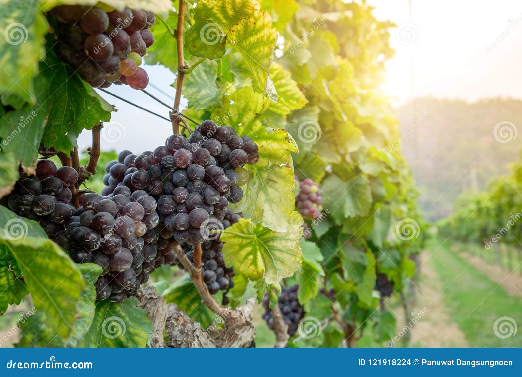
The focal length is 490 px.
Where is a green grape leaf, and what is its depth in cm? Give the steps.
Pixel: (269, 165)
Endpoints: (241, 88), (282, 230)
Size in the image = √((282 - 241)² + (230 - 88)²) = 148 px
True size ≈ 14.0 cm
Distance = focal length × true size / size in the image = 490 × 14.0 / 148 = 46.4 cm
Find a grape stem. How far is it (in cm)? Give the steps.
Pixel: (199, 282)
Endpoints: (177, 246), (225, 320)
Size in the image = √((225 - 177)² + (320 - 246)²) = 88 px
True size ≈ 9.4 cm
Distance = focal length × true size / size in the image = 490 × 9.4 / 88 = 52.3 cm
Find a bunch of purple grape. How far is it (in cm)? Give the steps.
Pixel: (189, 178)
Endpoints: (101, 194), (257, 159)
Size in the image = √((257 - 101)² + (194 - 159)²) = 160 px
True size ≈ 13.8 cm
Distance = focal length × true size / size in the image = 490 × 13.8 / 160 = 42.3 cm
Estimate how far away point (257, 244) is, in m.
0.51
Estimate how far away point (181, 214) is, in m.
0.42
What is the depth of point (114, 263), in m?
0.38
